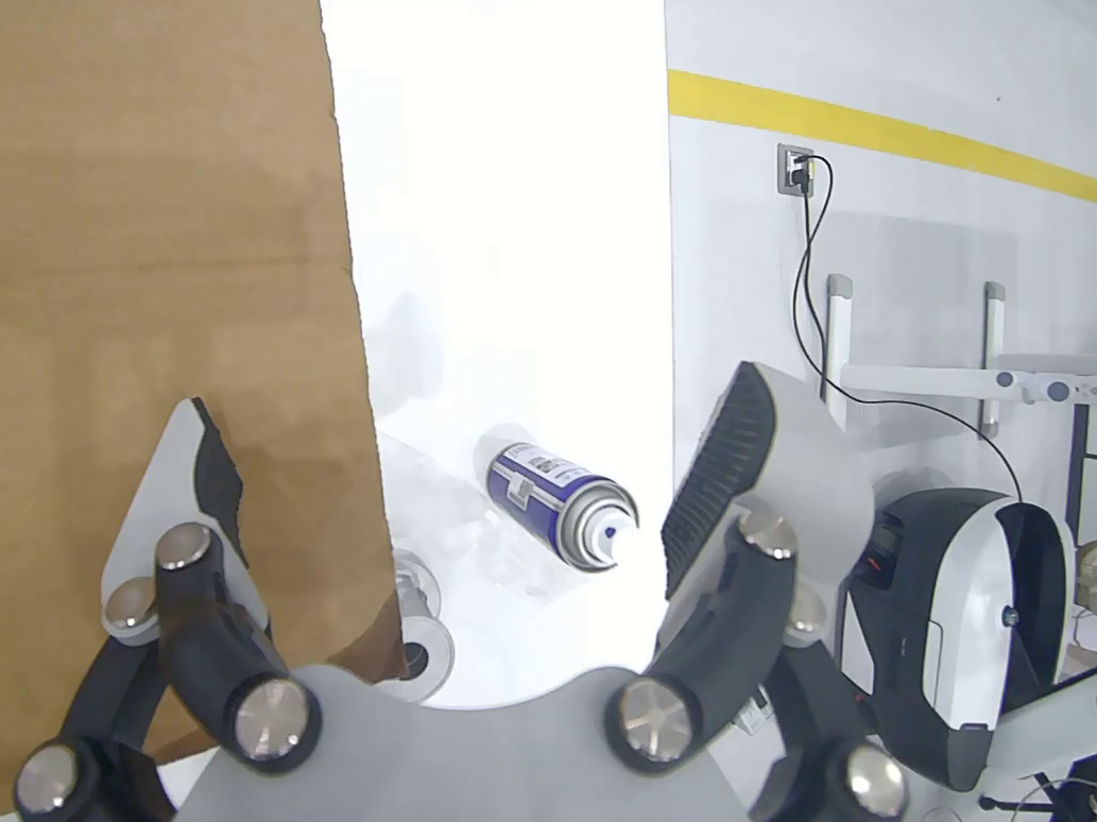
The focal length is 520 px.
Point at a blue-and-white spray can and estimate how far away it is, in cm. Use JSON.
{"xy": [560, 501], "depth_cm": 23.3}
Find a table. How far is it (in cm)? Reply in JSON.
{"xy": [503, 106], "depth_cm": 30.1}
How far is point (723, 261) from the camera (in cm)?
113.5
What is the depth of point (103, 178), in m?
0.119
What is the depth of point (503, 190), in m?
0.305
